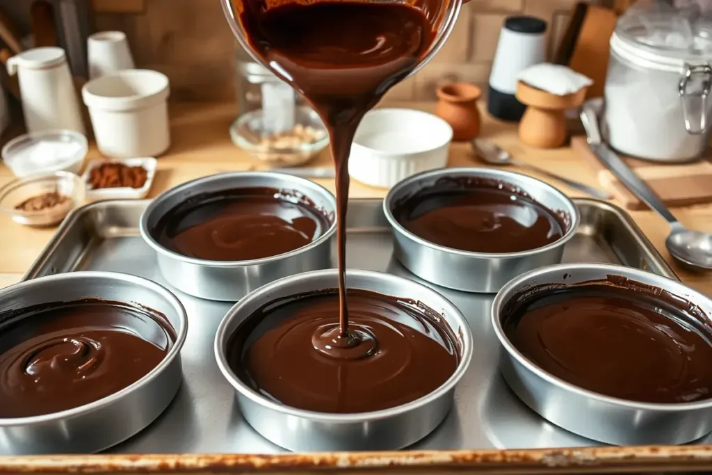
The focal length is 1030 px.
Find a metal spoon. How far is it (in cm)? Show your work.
Position in the image: (506, 158)
Edge pixels: (472, 145), (610, 197)
Size in the image = sqrt((610 - 472)^2 + (197 - 145)^2) = 147 px
Physical size ≈ 14.1 cm
Depth = focal length * physical size / size in the image = 1030 * 14.1 / 147 = 98.8 cm
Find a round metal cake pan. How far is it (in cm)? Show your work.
Position in the image: (343, 425)
Edge pixels: (224, 374), (463, 374)
Size in the image = 463 - 224 = 239 px
Physical size ≈ 16.1 cm
Depth = focal length * physical size / size in the image = 1030 * 16.1 / 239 = 69.4 cm
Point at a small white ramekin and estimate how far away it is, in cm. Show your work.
Position in the image: (398, 146)
Edge pixels: (349, 160), (451, 129)
Size in the image = sqrt((451 - 349)^2 + (160 - 129)^2) = 107 px
Physical size ≈ 10.1 cm
Depth = focal length * physical size / size in the image = 1030 * 10.1 / 107 = 97.2 cm
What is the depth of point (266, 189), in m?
0.908
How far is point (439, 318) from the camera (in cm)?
76.6
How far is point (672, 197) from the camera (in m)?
0.921
